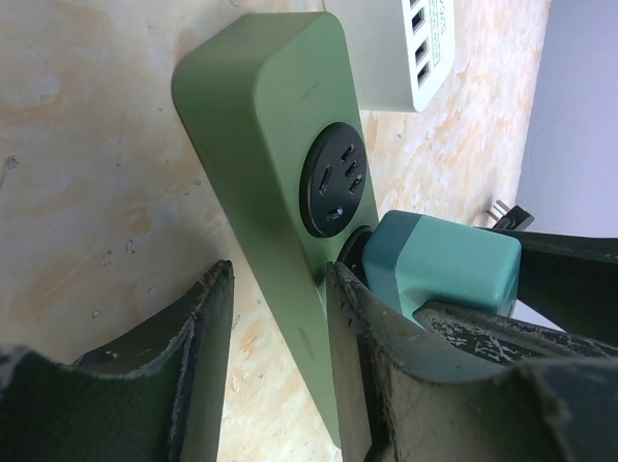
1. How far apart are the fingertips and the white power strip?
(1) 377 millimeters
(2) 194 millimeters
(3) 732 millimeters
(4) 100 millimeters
(4) 100 millimeters
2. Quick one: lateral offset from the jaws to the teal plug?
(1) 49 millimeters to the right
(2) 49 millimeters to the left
(1) 49 millimeters to the right
